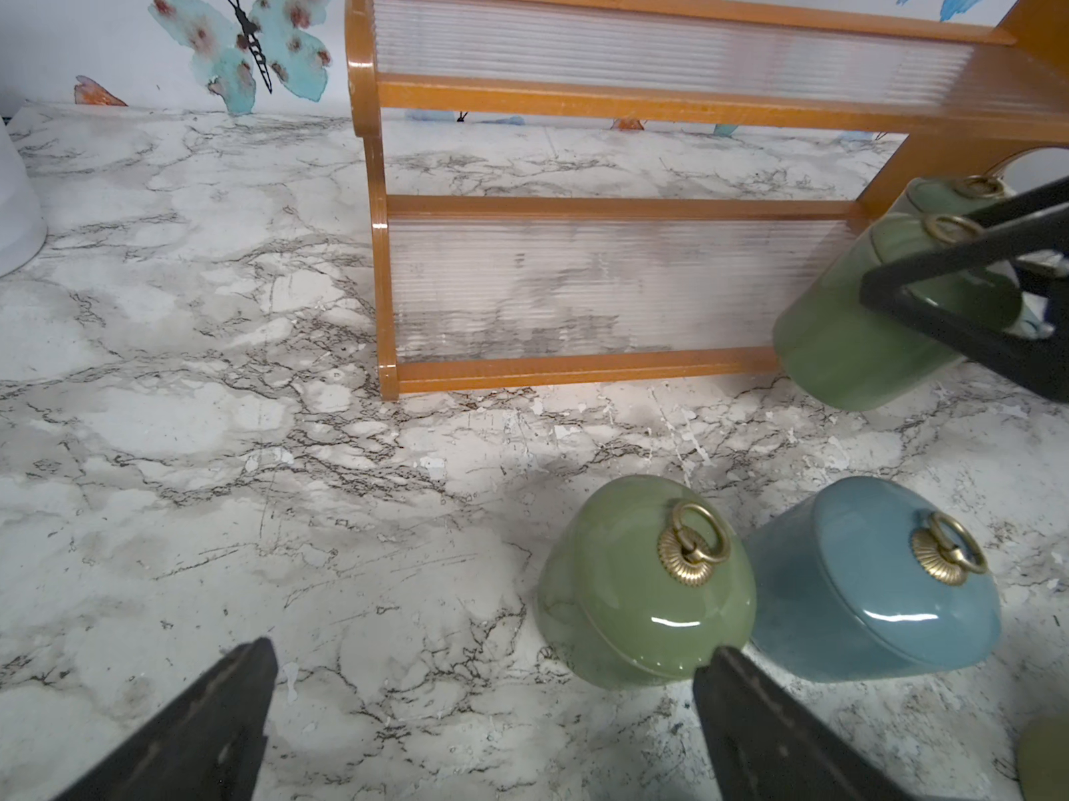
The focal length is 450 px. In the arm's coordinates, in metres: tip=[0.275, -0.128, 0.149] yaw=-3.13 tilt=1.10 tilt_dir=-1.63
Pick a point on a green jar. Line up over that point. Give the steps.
Green jar: pixel (646, 588)
Where the gripper would land: (441, 713)
Error right in the picture ~ 0.067 m
Error up in the picture ~ 0.031 m
Picture right, in the arm's axes = (cos(yaw), sin(yaw)) = (cos(-3.13), sin(-3.13)) = (-1.000, -0.012)
Picture up, in the arm's axes = (-sin(yaw), cos(yaw)) = (0.012, -1.000)
Move = error right * picture right + error up * picture up = 0.067 * (-1.000, -0.012) + 0.031 * (0.012, -1.000) = (-0.067, -0.032) m
Target = tip + move = (0.275, -0.128) + (-0.067, -0.032) = (0.208, -0.160) m
Length of the move = sqrt((-0.067)**2 + (-0.032)**2) = 0.074 m
Lined up before moving (within 0.02 m)? 0.074 >= 0.02, so no
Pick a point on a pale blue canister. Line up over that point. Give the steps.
Pale blue canister: pixel (878, 602)
Where the gripper would land: (441, 713)
Error right in the picture ~ 0.164 m
Error up in the picture ~ 0.030 m
Picture right, in the arm's axes = (cos(yaw), sin(yaw)) = (cos(-3.13), sin(-3.13)) = (-1.000, -0.012)
Picture up, in the arm's axes = (-sin(yaw), cos(yaw)) = (0.012, -1.000)
Move = error right * picture right + error up * picture up = 0.164 * (-1.000, -0.012) + 0.030 * (0.012, -1.000) = (-0.164, -0.032) m
Target = tip + move = (0.275, -0.128) + (-0.164, -0.032) = (0.111, -0.160) m
Length of the move = sqrt((-0.164)**2 + (-0.032)**2) = 0.167 m
Lined up before moving (within 0.02 m)? 0.167 >= 0.02, so no
